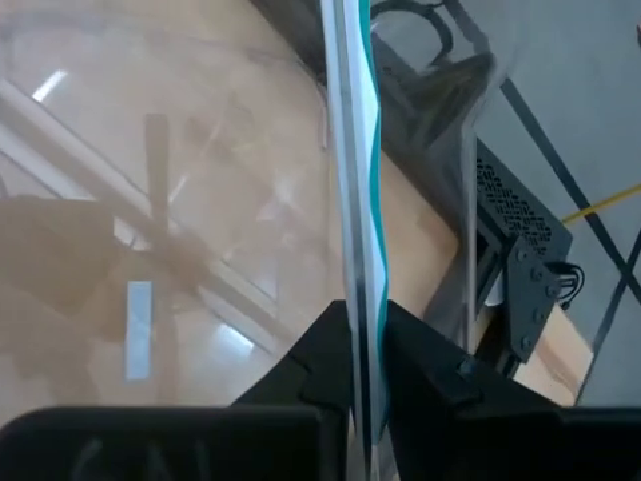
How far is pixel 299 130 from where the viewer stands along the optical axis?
0.704 ft

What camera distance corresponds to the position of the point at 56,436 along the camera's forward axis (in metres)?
0.035

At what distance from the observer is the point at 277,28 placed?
0.208 m

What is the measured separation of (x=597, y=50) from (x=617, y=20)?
0.239 meters

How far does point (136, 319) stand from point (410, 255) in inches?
5.91

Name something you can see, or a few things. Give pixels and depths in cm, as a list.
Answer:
- light-blue striped handle [355, 159]: 8.2 cm

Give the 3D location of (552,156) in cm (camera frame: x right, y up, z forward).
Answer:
(92.4, 33.3, 172.8)

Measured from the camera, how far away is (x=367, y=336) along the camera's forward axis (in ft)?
0.278

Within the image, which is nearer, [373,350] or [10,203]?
[373,350]

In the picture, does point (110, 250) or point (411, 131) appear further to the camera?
point (411, 131)

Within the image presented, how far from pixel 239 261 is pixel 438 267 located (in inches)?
4.98

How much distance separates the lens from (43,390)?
0.528 ft

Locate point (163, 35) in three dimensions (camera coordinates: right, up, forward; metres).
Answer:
(-0.067, 0.087, 0.183)

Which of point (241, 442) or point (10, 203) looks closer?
point (241, 442)

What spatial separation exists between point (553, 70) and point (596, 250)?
790 mm

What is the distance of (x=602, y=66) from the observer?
1920 millimetres

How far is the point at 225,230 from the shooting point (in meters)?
0.195

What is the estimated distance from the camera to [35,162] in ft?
0.526
